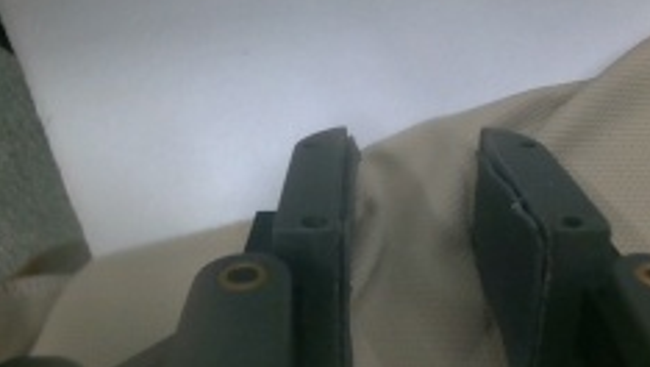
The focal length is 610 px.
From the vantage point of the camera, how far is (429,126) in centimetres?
11.8

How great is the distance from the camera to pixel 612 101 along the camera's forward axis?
0.116m

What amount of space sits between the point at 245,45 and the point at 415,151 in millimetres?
48

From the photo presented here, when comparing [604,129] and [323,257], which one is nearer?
[323,257]

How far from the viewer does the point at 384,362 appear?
9.4 cm

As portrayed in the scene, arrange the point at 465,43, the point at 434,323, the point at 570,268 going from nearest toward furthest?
1. the point at 570,268
2. the point at 434,323
3. the point at 465,43

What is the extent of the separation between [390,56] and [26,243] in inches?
36.73

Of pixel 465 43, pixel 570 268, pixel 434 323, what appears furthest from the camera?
pixel 465 43

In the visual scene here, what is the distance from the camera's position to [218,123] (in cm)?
12.6

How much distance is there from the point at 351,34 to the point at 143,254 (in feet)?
0.209

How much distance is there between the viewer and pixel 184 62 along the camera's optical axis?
0.134 m

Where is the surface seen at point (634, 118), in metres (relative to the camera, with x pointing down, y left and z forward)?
(-0.013, -0.060, 0.113)

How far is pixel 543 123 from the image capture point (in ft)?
0.377

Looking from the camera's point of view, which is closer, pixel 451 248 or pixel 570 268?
pixel 570 268

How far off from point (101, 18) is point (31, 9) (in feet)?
0.055

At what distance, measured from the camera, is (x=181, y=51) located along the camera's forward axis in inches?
5.32

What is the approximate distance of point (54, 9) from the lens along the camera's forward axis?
142mm

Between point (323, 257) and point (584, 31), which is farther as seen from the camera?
point (584, 31)

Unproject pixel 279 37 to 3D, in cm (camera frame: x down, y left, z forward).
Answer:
(-3.3, 1.0, 13.5)

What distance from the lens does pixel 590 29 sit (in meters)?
0.134

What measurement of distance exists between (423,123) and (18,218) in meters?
0.965

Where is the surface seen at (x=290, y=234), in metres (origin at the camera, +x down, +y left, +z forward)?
(0.006, 0.004, 0.075)
